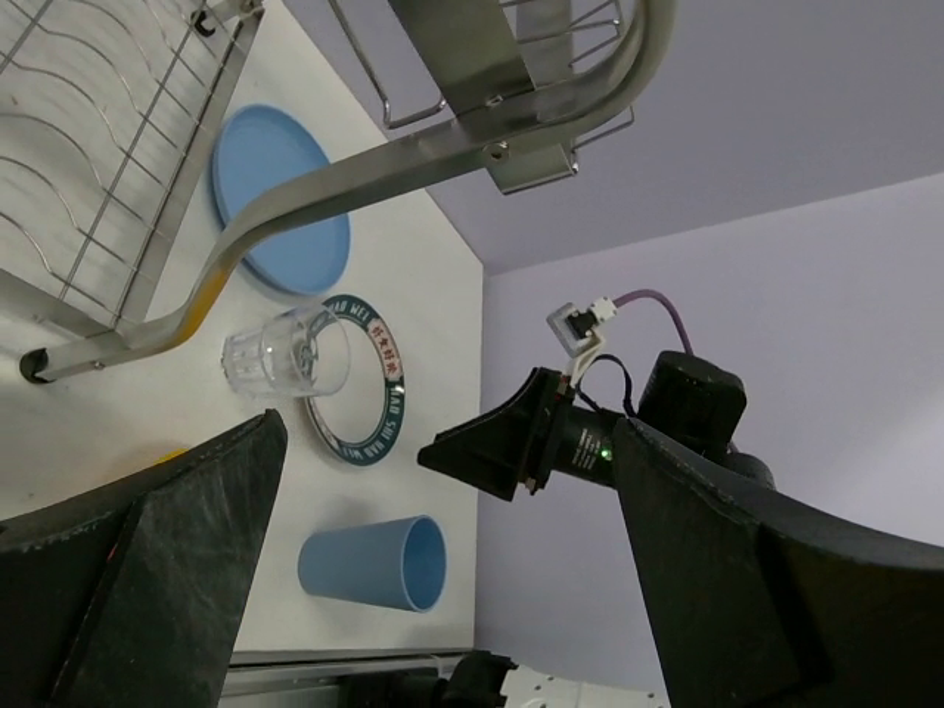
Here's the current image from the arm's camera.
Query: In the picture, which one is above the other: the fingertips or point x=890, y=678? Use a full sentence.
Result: In the picture, the fingertips are above point x=890, y=678.
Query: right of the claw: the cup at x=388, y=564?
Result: Nope
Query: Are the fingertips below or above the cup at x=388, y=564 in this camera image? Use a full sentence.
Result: The fingertips appear above the cup at x=388, y=564 in the camera image.
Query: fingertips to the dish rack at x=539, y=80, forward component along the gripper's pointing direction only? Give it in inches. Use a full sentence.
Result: The fingertips would come level with the dish rack at x=539, y=80 after a forward move of 4.2 in.
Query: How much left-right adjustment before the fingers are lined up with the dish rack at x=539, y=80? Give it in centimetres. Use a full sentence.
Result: The TCP must translate sideways to align with the dish rack at x=539, y=80, by 2.7 cm to the right.
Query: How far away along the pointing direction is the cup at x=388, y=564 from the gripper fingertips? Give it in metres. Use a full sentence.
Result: The approach depth from the fingertips to the cup at x=388, y=564 is about 0.102 m.
